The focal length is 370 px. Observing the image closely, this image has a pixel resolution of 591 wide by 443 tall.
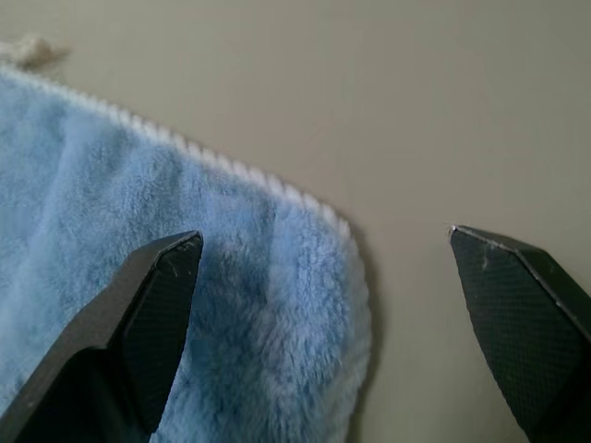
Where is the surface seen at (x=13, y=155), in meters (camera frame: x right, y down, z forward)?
(-0.102, -0.024, 0.133)

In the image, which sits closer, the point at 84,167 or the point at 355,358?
the point at 355,358

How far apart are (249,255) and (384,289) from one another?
0.124ft

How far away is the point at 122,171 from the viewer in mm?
120

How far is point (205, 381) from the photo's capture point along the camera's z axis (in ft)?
0.274

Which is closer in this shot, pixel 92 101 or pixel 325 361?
pixel 325 361

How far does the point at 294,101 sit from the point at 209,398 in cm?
9.7

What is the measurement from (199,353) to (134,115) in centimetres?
9.3

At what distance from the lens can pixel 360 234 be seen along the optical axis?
10.4 cm

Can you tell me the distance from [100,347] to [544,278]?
0.078 metres

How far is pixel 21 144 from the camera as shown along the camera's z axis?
13.5 cm

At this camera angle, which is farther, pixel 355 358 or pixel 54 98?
pixel 54 98

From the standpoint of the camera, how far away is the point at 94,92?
0.146 meters

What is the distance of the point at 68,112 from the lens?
0.140 m

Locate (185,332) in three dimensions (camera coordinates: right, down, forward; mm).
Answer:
(-23, 25, 80)

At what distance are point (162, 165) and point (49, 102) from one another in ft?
0.226

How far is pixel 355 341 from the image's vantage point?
0.295 ft

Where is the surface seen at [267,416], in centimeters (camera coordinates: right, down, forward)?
(-0.5, 4.5, 8.3)

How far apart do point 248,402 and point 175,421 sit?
0.056ft

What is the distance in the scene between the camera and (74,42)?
170 mm

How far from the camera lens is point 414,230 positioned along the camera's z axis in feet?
0.337
